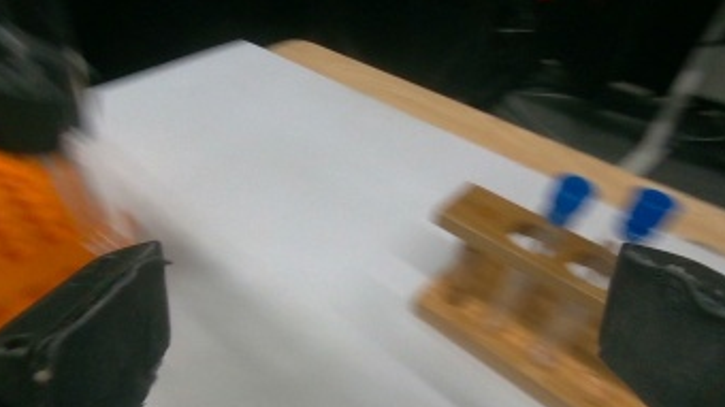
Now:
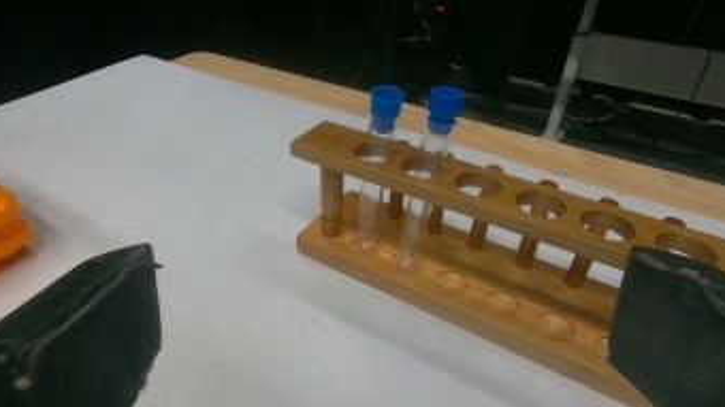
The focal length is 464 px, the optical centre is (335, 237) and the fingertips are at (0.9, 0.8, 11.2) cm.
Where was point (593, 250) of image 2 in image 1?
out of view
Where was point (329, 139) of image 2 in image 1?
[481, 212]
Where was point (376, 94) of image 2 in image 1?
[564, 189]
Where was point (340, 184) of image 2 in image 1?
[480, 256]
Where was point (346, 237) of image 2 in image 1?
[472, 309]
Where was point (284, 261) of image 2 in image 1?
[397, 322]
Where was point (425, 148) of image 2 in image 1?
[607, 249]
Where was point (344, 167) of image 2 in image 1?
[494, 249]
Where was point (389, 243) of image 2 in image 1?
[523, 327]
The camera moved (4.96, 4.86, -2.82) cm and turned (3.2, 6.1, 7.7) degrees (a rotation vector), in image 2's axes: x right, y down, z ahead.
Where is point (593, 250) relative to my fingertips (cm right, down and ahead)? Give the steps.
Match in image 1: out of view, so can't triangulate
Depth ≈ 19.8 cm
Right of the camera = (x - centre x) * depth / focal length = (593 - 335) * 19.8 / 464 = 11.0 cm
Down from the camera = (y - centre y) * depth / focal length = (250 - 237) * 19.8 / 464 = 0.6 cm
Offset = (right, down, depth) - fingertips = (11.0, 0.6, 19.8) - (0.9, 0.8, 11.2) = (10.1, -0.2, 8.6) cm
Would the fingertips close on that exact spot? no
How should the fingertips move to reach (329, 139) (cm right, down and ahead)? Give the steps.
Match in image 1: (481, 212)
Lens distortion: small
With the camera's turn undone = (481, 212) rotated by (-3.2, -6.1, -7.7) degrees = (425, 223)
Parallax in x = 425 - 329 = 96 px
Pixels from centre = 425 - 335 = 90 px
Depth = (focal length * move right - pixels from centre * move ahead) / parallax = (464 * 4.96 - 90 * (-2.82)) / 96 = (2301.44 - (-253.8)) / 96 = 2555.24 / 96 = 26.6 cm
Right of the camera = (x - centre x) * depth / focal length = (329 - 335) * 26.6 / 464 = -0.3 cm
Down from the camera = (y - centre y) * depth / focal length = (139 - 237) * 26.6 / 464 = -5.6 cm
Offset = (right, down, depth) - fingertips = (-0.3, -5.6, 26.6) - (0.9, 0.8, 11.2) = (-1.2, -6.4, 15.4) cm
Would the fingertips close on that exact spot? no
